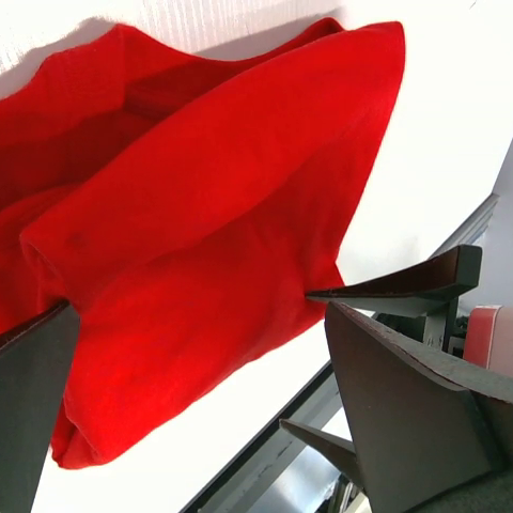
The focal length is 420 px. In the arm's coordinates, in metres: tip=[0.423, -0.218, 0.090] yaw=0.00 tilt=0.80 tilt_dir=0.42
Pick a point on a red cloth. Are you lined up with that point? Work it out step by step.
Red cloth: pixel (167, 189)
Spot straight below the gripper: (139, 268)
Error right in the picture ≈ 0.003 m
Error up in the picture ≈ 0.040 m
Picture right, in the arm's axes = (cos(yaw), sin(yaw)) = (cos(0.00), sin(0.00)) = (1.000, 0.000)
Picture up, in the arm's axes = (-sin(yaw), cos(yaw)) = (0.000, 1.000)
Move = error right · picture right + error up · picture up = 0.003 · (1.000, 0.000) + 0.040 · (0.000, 1.000) = (0.003, 0.040) m
Goal = tip + move = (0.423, -0.218) + (0.003, 0.040) = (0.426, -0.178) m
Length of the move = √(0.003² + 0.040²) = 0.040 m
Lined up (within 0.02 m)? 0.040 ≥ 0.02, so no
